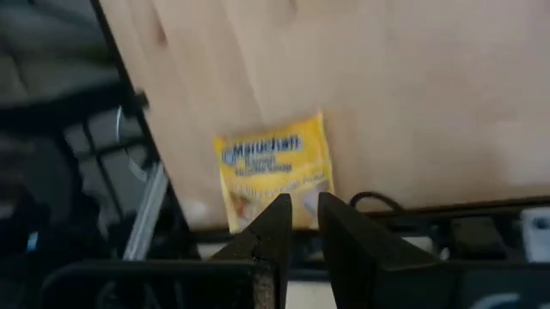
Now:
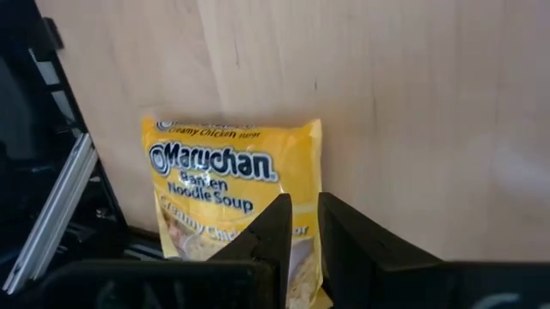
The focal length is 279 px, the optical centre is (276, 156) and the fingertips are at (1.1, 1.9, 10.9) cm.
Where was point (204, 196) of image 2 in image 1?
[261, 170]
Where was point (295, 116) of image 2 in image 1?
[306, 116]
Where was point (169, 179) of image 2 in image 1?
[237, 167]
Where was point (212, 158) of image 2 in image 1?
[265, 145]
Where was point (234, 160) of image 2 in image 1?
[278, 142]
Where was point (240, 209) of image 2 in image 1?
[284, 171]
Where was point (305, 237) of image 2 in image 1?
[323, 179]
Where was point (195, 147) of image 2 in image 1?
[253, 141]
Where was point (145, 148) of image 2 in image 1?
[218, 152]
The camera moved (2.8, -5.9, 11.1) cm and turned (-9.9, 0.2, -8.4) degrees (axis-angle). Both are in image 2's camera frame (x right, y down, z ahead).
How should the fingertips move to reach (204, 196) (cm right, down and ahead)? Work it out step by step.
Match in image 1: (261, 170)
Lens distortion: small
With the camera's turn undone = (261, 170) rotated by (9.9, -0.2, 8.4) degrees = (262, 119)
Disparity in y = 119 - 196 = -77 px
Pixels from centre = 119 - 156 = -37 px
Depth = (focal length · move down - pixels from centre · move ahead) / disparity = (279 · (-5.9) - (-37) · 11.1) / (-77) = (-1646.1 - (-410.7)) / (-77) = -1235.4 / (-77) = 16.0 cm
Right of the camera = (x - centre x) · depth / focal length = (204 - 276) · 16.0 / 279 = -4.1 cm
Down from the camera = (y - centre y) · depth / focal length = (196 - 156) · 16.0 / 279 = 2.3 cm
From the fingertips = (right, down, depth) - fingertips = (-4.1, 2.3, 16.0) - (1.1, 1.9, 10.9) = (-5.2, 0.4, 5.1) cm
Between the fingers? no
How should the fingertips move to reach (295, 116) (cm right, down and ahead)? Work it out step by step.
Match in image 1: (306, 116)
Lens distortion: small
With the camera's turn undone = (306, 116) rotated by (9.9, -0.2, 8.4) degrees = (316, 70)
Disparity in y = 70 - 116 = -46 px
Pixels from centre = 70 - 156 = -86 px
Depth = (focal length · move down - pixels from centre · move ahead) / disparity = (279 · (-5.9) - (-86) · 11.1) / (-46) = (-1646.1 - (-954.6)) / (-46) = -691.5 / (-46) = 15.0 cm
Right of the camera = (x - centre x) · depth / focal length = (295 - 276) · 15.0 / 279 = 1.0 cm
Down from the camera = (y - centre y) · depth / focal length = (116 - 156) · 15.0 / 279 = -2.2 cm
From the fingertips = (right, down, depth) - fingertips = (1.0, -2.2, 15.0) - (1.1, 1.9, 10.9) = (-0.1, -4.1, 4.1) cm
Between the fingers? no
